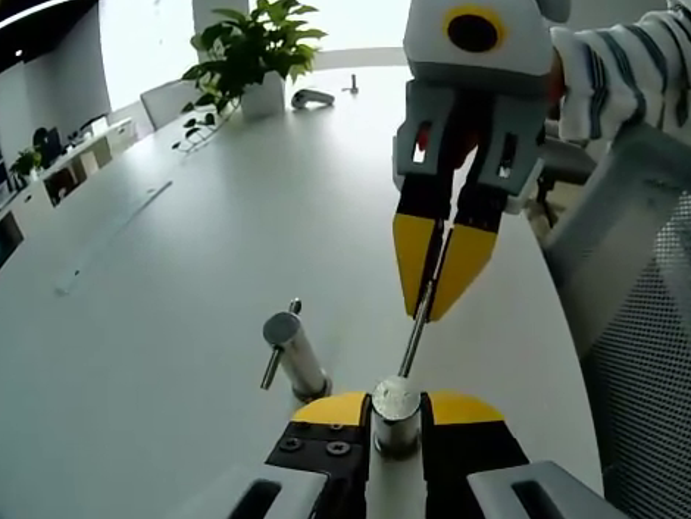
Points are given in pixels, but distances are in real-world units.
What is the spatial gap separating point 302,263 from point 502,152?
0.199 metres

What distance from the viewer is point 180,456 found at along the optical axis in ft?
0.505

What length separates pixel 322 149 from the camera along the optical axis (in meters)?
0.516

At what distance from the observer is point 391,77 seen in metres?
1.208

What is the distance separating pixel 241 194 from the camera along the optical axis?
41.7 centimetres

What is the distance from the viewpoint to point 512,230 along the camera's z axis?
0.948 ft

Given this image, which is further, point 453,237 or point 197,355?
point 197,355

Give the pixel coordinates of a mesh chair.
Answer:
(678, 340)

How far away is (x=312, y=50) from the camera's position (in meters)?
0.790

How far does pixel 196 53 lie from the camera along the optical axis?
229.5cm

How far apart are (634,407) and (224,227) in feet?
1.429

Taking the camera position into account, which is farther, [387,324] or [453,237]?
[387,324]

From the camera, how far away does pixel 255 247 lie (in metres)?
0.315

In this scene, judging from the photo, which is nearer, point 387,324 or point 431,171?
point 431,171

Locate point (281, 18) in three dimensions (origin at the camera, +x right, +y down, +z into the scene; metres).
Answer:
(-0.203, -0.651, 0.656)

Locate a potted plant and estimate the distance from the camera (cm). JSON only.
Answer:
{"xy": [259, 44], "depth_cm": 66.9}

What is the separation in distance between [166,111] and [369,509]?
179.3 centimetres

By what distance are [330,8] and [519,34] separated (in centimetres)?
253.9

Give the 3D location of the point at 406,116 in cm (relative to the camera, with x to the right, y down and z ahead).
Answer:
(3.2, -7.9, 15.9)
